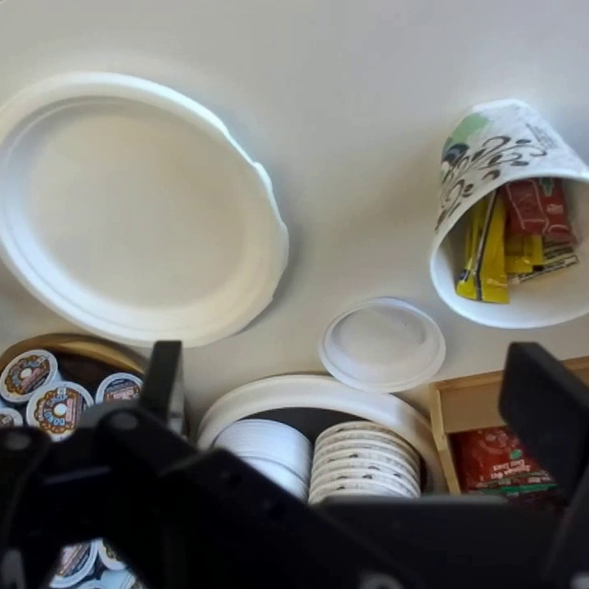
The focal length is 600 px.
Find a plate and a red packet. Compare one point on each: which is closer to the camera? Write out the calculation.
Plate: pixel (135, 226), depth ≈ 43.6 cm
Red packet: pixel (538, 218), depth ≈ 30.3 cm
Comparison: 30.3 < 43.6
Closer to the camera: red packet
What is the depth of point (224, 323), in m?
0.460
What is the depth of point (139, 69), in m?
0.364
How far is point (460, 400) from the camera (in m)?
0.465
